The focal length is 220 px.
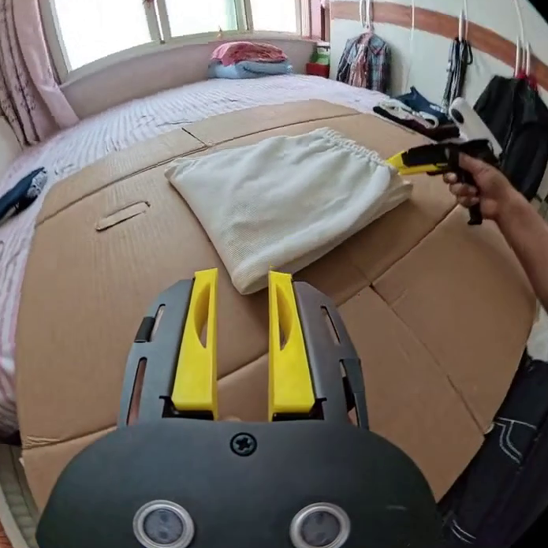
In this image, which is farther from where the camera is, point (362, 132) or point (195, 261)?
point (362, 132)

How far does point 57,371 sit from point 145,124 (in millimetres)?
1186

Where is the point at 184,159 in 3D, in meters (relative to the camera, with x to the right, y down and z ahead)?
(-0.228, -0.305, 0.508)

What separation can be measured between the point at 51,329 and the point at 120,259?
0.583 feet

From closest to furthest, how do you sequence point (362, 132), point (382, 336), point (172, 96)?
point (382, 336)
point (362, 132)
point (172, 96)

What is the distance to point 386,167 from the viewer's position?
15.36 inches

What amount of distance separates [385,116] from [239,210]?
1095mm

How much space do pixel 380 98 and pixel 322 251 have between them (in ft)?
5.749

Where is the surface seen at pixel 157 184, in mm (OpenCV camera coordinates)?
(-271, -215, 454)

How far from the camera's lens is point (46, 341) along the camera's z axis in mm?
224

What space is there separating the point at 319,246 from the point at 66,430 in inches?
17.20

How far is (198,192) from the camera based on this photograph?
36.9 cm

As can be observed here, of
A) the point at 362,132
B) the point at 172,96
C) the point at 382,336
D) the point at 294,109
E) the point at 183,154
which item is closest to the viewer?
the point at 382,336

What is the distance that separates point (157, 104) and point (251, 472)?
189.4cm

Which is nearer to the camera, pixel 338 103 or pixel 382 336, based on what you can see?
pixel 382 336

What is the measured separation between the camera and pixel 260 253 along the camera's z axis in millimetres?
289

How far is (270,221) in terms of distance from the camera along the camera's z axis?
0.315 meters

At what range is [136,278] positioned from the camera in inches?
12.03

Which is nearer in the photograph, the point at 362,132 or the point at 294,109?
the point at 362,132

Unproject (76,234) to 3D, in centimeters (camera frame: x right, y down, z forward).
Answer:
(-43.2, -9.0, 35.8)

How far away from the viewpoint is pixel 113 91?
1382mm

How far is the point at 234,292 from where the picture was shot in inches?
11.85

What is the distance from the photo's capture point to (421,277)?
0.337 m
